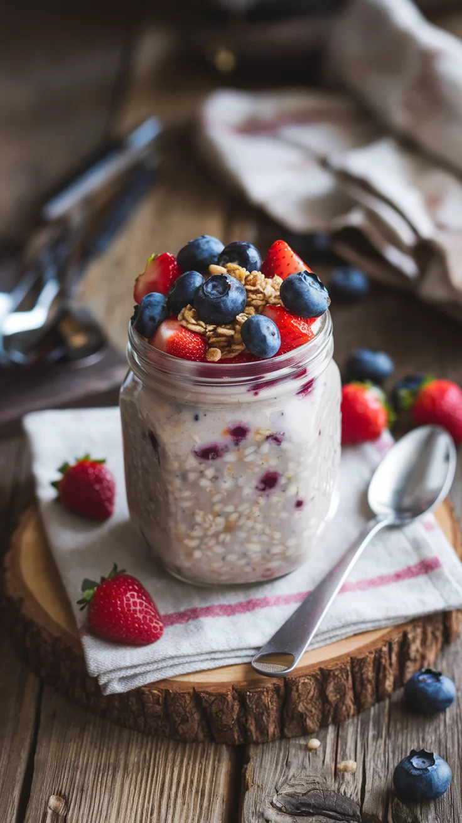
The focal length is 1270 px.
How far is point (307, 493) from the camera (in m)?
0.437
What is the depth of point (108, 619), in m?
0.435
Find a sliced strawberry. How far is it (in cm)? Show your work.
Pixel: (179, 340)
Endpoints: (155, 332), (205, 351)
Size in the image = √((205 - 155)² + (351 - 332)²) = 53 px
Physical size ≈ 1.7 cm
Depth = focal length × physical size / size in the image = 1270 × 1.7 / 53 = 40.7 cm
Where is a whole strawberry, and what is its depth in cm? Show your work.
Pixel: (121, 609)
Endpoints: (84, 580), (158, 638)
Size in the image = √((158 - 84)² + (638 - 580)²) = 94 px
Physical size ≈ 3.3 cm
Depth = focal length × physical size / size in the image = 1270 × 3.3 / 94 = 44.6 cm
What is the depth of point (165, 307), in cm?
41.8
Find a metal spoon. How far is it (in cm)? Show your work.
Pixel: (390, 507)
Endpoints: (264, 672), (447, 433)
Size in the image = √((447 - 264)² + (672 - 433)²) = 301 px
Physical size ≈ 11.8 cm
Depth = focal length × physical size / size in the image = 1270 × 11.8 / 301 = 49.8 cm
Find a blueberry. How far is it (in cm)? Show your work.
Pixel: (422, 776)
Endpoints: (393, 783), (449, 769)
Size in the image = √((449 - 393)² + (783 - 769)²) = 58 px
Physical size ≈ 1.9 cm
Depth = focal length × physical size / size in the image = 1270 × 1.9 / 58 = 41.6 cm
